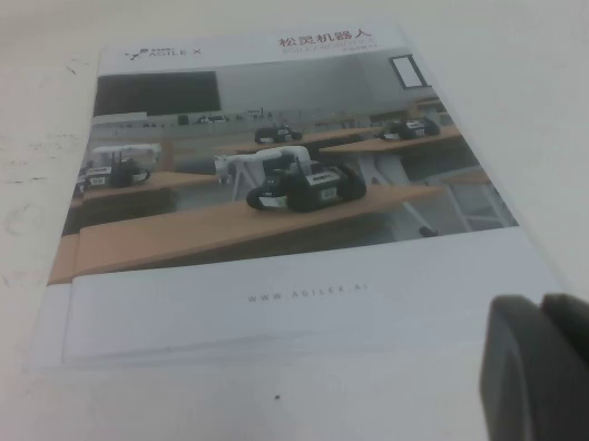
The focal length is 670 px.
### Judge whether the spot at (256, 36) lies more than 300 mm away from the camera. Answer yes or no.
yes

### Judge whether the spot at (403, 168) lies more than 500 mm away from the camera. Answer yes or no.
no

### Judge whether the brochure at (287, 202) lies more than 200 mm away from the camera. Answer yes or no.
yes

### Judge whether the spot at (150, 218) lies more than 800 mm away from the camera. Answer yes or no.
no

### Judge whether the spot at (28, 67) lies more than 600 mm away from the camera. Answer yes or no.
no

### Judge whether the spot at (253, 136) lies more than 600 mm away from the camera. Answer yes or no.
no

